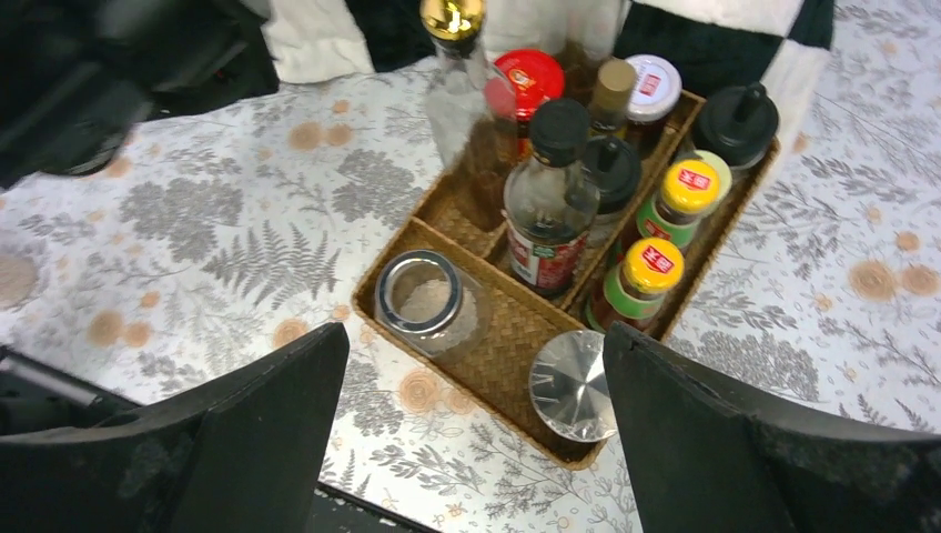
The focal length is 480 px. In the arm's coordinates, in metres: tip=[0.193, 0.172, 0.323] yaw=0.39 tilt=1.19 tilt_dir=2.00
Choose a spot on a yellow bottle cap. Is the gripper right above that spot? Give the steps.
Yellow bottle cap: at (651, 267)
Where the gripper would land: (512, 394)
Offset right in the picture ≈ 0.090 m
Offset up in the picture ≈ 0.059 m
Picture right, in the arm's axes = (cos(yaw), sin(yaw)) = (cos(0.39), sin(0.39)) = (0.925, 0.380)
Picture up, in the arm's axes = (-sin(yaw), cos(yaw)) = (-0.380, 0.925)
Move = offset right × picture right + offset up × picture up = 0.090 × (0.925, 0.380) + 0.059 × (-0.380, 0.925) = (0.061, 0.089) m
New position = tip + move = (0.193, 0.172) + (0.061, 0.089) = (0.254, 0.261) m
Distance to move = √(0.061² + 0.089²) = 0.108 m
Lined up (within 0.02 m)? 0.108 ≥ 0.02, so no
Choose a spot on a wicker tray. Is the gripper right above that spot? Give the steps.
Wicker tray: at (488, 374)
Where the gripper would land: (512, 394)
Offset right in the picture ≈ -0.022 m
Offset up in the picture ≈ 0.019 m
Picture right, in the arm's axes = (cos(yaw), sin(yaw)) = (cos(0.39), sin(0.39)) = (0.925, 0.380)
Picture up, in the arm's axes = (-sin(yaw), cos(yaw)) = (-0.380, 0.925)
Move = offset right × picture right + offset up × picture up = -0.022 × (0.925, 0.380) + 0.019 × (-0.380, 0.925) = (-0.028, 0.009) m
New position = tip + move = (0.193, 0.172) + (-0.028, 0.009) = (0.165, 0.181) m
Distance to move = √((-0.028)² + 0.009²) = 0.029 m
Lined up (within 0.02 m)? 0.029 ≥ 0.02, so no
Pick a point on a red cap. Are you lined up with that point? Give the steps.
Red cap: at (534, 72)
Where the gripper would land: (512, 394)
Offset right in the picture ≈ 0.031 m
Offset up in the picture ≈ 0.247 m
Picture right, in the arm's axes = (cos(yaw), sin(yaw)) = (cos(0.39), sin(0.39)) = (0.925, 0.380)
Picture up, in the arm's axes = (-sin(yaw), cos(yaw)) = (-0.380, 0.925)
Move = offset right × picture right + offset up × picture up = 0.031 × (0.925, 0.380) + 0.247 × (-0.380, 0.925) = (-0.065, 0.240) m
New position = tip + move = (0.193, 0.172) + (-0.065, 0.240) = (0.128, 0.412) m
Distance to move = √((-0.065)² + 0.240²) = 0.249 m
Lined up (within 0.02 m)? 0.249 ≥ 0.02, so no
